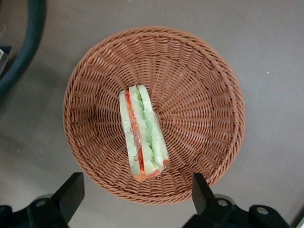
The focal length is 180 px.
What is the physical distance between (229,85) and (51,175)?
395 millimetres

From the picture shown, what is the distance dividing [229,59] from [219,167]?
181 mm

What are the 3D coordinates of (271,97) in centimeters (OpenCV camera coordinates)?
(20.6, -3.3, 32.1)

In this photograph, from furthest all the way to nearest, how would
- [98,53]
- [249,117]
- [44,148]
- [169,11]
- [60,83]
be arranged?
[44,148] > [60,83] > [249,117] > [169,11] > [98,53]

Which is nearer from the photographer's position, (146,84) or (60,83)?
(146,84)

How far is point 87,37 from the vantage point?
33.2cm

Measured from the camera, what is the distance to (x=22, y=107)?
372 mm

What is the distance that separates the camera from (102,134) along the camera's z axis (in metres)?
0.35

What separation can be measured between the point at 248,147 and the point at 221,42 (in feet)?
0.64

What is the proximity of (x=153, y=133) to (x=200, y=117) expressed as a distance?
0.11 m

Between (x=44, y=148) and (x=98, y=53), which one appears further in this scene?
(x=44, y=148)

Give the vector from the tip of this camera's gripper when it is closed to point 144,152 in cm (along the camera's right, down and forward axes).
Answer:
(0.1, -0.5, 7.7)

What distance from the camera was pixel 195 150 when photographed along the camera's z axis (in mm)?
337

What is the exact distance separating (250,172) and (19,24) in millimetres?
514

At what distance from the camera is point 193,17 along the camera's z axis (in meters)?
0.31

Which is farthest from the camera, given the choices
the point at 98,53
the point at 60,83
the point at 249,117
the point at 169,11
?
the point at 60,83

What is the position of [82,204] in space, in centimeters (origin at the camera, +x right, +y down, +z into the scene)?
(-15.6, 19.5, 40.3)

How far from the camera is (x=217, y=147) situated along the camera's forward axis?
1.022ft

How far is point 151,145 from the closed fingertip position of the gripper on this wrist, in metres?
0.09

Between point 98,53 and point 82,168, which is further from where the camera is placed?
point 82,168

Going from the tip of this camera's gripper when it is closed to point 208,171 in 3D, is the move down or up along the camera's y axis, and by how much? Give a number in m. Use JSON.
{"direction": "down", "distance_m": 0.040}

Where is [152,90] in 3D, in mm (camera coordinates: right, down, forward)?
(-2, -44, 321)

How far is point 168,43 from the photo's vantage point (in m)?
0.28

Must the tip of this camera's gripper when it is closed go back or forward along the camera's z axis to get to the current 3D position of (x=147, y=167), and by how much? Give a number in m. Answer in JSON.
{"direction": "forward", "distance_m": 0.070}

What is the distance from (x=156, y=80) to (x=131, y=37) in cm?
8.1

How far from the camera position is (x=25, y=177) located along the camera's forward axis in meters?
0.40

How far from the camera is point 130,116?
275mm
